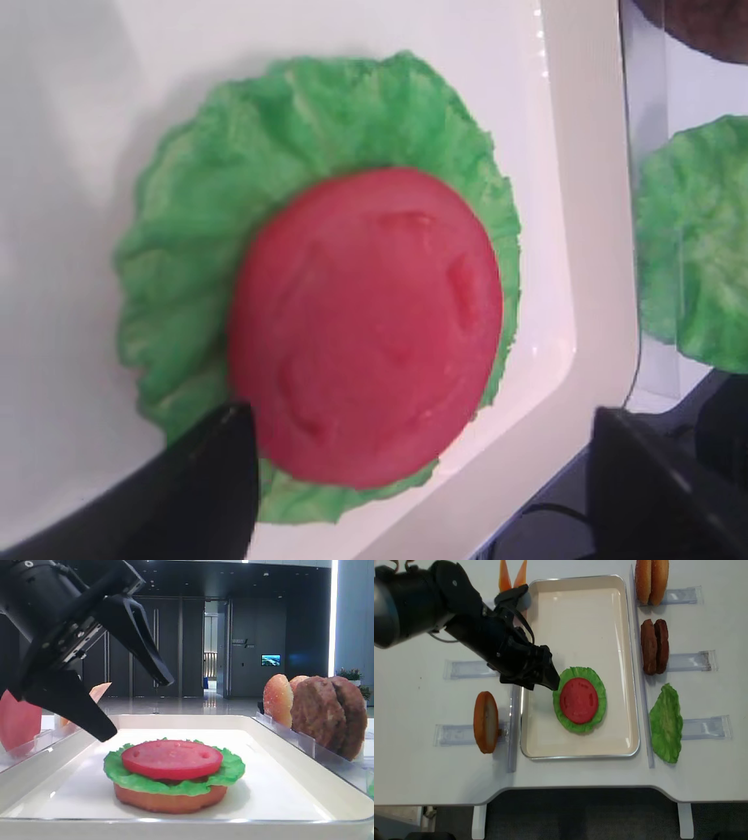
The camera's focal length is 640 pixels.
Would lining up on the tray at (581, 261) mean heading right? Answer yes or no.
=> Yes
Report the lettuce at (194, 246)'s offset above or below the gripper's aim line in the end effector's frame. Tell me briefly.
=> About 3.0cm up.
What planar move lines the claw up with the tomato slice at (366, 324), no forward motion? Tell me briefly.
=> Roughly 1.3cm to the left and 1.0cm up.
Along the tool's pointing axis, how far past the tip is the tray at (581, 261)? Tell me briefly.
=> 14.7cm in the pointing direction.
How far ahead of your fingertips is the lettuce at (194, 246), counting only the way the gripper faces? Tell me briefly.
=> Around 2.0cm to go.
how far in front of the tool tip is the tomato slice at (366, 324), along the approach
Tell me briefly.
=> Estimated 2.7cm.
